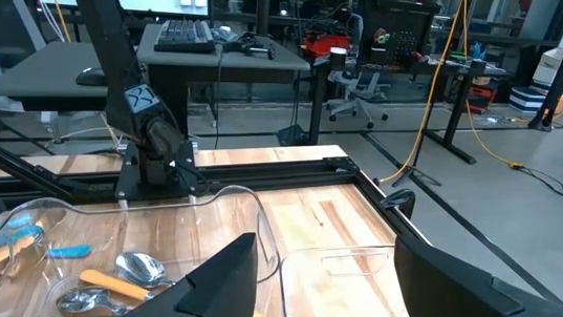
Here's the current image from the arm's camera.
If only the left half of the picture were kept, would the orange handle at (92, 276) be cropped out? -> No
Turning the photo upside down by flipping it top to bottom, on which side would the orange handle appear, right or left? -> Left
